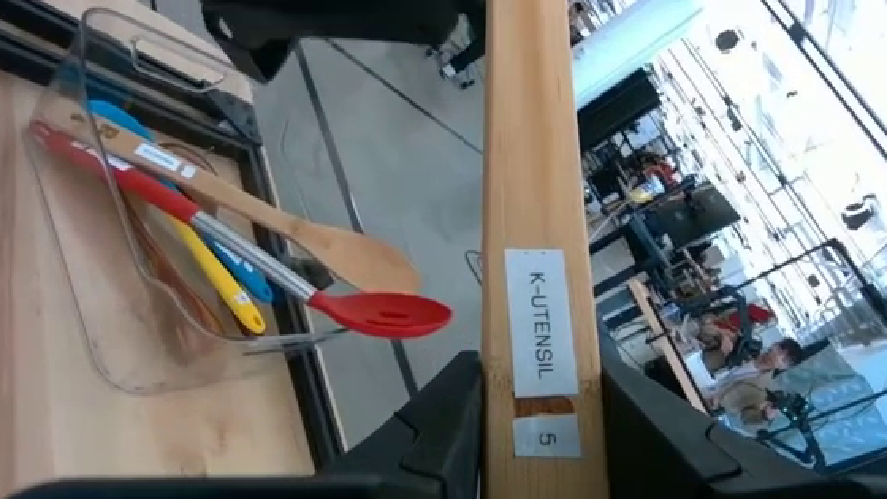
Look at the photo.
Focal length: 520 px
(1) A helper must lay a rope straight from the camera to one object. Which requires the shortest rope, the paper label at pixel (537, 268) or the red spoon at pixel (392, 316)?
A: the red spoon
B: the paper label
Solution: B
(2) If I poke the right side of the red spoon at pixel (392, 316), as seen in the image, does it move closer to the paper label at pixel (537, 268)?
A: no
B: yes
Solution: A
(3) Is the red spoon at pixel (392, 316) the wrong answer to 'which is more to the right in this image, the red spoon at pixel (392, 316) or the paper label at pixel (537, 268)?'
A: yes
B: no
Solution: A
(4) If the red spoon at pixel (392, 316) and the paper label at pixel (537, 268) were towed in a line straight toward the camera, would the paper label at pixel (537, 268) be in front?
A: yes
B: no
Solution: A
